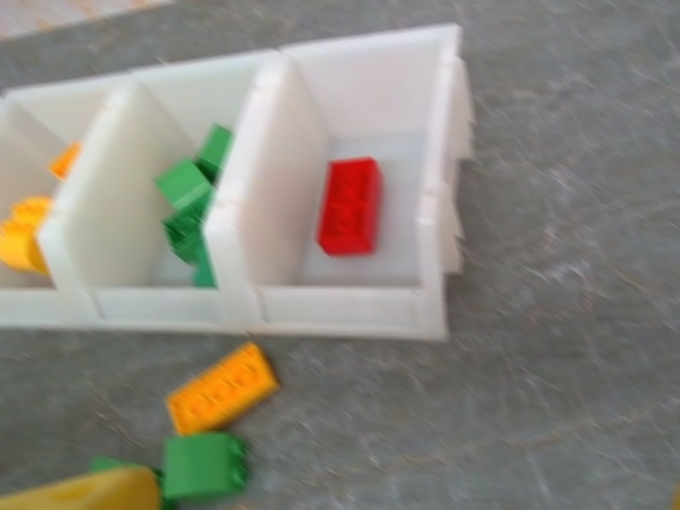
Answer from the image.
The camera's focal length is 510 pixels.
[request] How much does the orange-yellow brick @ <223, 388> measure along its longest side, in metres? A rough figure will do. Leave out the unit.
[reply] 0.07
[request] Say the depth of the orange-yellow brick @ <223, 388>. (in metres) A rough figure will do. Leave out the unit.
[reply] 0.31
